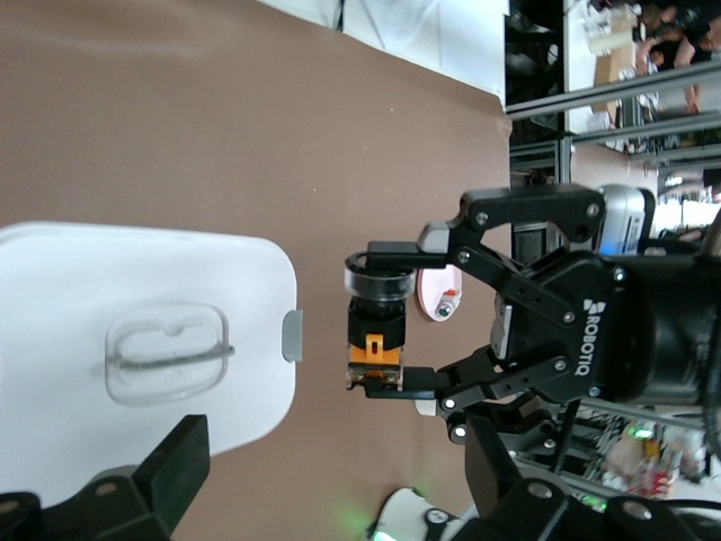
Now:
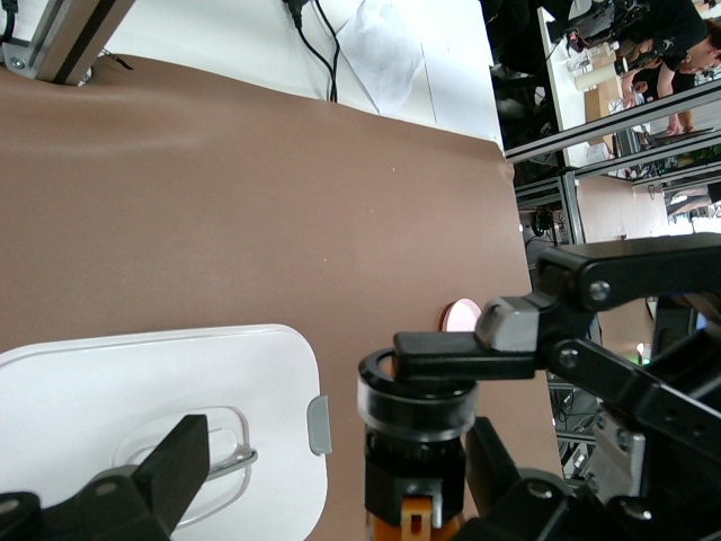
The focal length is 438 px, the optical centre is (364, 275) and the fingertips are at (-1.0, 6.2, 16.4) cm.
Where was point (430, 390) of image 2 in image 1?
[386, 272]
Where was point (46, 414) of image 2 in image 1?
[47, 286]
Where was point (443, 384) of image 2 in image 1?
[393, 270]
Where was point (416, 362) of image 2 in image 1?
[378, 257]
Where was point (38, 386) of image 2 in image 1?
[41, 261]
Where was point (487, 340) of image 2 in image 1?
[420, 245]
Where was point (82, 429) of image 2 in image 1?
[79, 305]
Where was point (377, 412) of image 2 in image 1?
[356, 285]
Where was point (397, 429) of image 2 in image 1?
[366, 294]
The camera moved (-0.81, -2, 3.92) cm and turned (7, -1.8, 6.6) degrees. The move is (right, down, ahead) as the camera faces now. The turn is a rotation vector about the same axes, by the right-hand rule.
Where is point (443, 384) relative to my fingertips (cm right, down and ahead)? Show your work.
Match in image 1: (393, 270)
Lens distortion: small
Without the rotation = (393, 270) rotated by (-7, 1.8, -6.6) degrees = (409, 320)
Parallax in y = 320 - 384 = -64 px
Pixels from centre = 320 - 275 = 45 px
Depth = (focal length * move down - pixels from centre * move ahead) / parallax = (438 * (-2) - 45 * 3.92) / (-64) = (-876 - 176.4) / (-64) = -1052.4 / (-64) = 16.4 cm
Right of the camera = (x - centre x) * depth / focal length = (443 - 364) * 16.4 / 438 = 3.0 cm
Down from the camera = (y - centre y) * depth / focal length = (384 - 275) * 16.4 / 438 = 4.1 cm
Offset = (right, down, depth) - fingertips = (3.0, 4.1, 16.4) - (-1.0, 6.2, 16.4) = (4.0, -2.1, 0.0) cm
Would closing now pinch that exact spot? no
